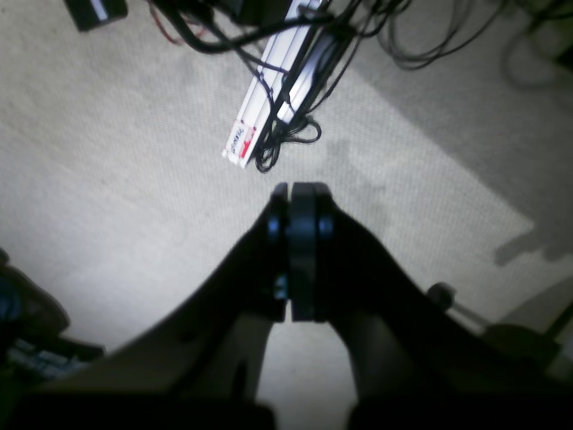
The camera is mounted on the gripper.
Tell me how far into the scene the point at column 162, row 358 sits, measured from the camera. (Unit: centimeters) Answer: 5.3
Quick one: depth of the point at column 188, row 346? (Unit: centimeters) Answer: 5.6
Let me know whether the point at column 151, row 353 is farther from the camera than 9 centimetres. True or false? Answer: False
